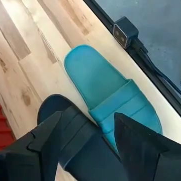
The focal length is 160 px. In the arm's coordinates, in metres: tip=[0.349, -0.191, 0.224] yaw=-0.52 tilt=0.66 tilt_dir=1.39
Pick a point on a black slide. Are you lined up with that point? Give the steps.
Black slide: pixel (87, 138)
Where the gripper would land if lowered vertically: (111, 130)
Error right in the picture ≈ -0.039 m
Error up in the picture ≈ -0.014 m
Picture right, in the arm's axes = (cos(yaw), sin(yaw)) = (cos(-0.52), sin(-0.52)) = (0.868, -0.497)
Picture up, in the arm's axes = (-sin(yaw), cos(yaw)) = (0.497, 0.868)
Move = error right × picture right + error up × picture up = -0.039 × (0.868, -0.497) + (-0.014) × (0.497, 0.868) = (-0.041, 0.007) m
New position = tip + move = (0.349, -0.191) + (-0.041, 0.007) = (0.308, -0.184) m
Length of the move = √((-0.041)² + 0.007²) = 0.042 m
Lined up (within 0.02 m)? 0.042 ≥ 0.02, so no
